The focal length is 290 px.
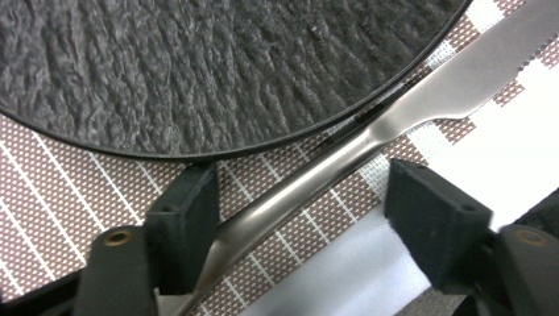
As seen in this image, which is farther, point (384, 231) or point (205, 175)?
point (384, 231)

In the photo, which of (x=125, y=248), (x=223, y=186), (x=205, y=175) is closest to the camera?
(x=125, y=248)

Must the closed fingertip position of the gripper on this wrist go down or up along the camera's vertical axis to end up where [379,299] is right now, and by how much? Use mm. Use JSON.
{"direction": "down", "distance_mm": 47}

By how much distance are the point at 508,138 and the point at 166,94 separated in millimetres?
128

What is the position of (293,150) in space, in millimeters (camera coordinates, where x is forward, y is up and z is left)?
(109, 3, -5)

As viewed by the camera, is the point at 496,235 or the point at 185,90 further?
the point at 185,90

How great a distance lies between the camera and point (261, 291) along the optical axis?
0.361ft

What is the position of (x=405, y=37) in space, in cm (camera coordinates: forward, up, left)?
(8.9, 3.8, -3.9)

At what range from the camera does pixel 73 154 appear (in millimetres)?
110

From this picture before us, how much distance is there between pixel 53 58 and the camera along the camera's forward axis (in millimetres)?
94

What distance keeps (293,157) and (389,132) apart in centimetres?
3.8

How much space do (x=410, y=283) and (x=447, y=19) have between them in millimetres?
94

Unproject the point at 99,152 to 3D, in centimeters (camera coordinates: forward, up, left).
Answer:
(8.8, 0.2, 5.6)

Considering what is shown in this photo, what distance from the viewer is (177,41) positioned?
0.10 m

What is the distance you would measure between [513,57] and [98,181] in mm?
168

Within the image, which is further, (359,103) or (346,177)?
(346,177)

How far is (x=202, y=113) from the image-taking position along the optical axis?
0.09 m

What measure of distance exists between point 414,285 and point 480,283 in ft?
0.17

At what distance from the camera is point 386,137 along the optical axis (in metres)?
0.11

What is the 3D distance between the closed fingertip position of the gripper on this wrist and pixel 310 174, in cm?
0.6

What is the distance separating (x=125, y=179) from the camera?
11.0 cm

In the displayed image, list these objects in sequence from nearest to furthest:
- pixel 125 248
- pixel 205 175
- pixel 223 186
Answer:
pixel 125 248
pixel 205 175
pixel 223 186

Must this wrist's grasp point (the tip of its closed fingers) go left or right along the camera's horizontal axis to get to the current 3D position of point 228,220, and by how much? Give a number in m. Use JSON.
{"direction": "left", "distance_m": 0.029}

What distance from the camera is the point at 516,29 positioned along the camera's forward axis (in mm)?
111

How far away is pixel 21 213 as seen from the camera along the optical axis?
0.360ft

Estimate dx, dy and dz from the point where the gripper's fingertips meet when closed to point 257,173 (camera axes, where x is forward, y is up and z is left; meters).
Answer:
(-0.004, 0.002, 0.018)

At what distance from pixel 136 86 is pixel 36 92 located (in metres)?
0.03
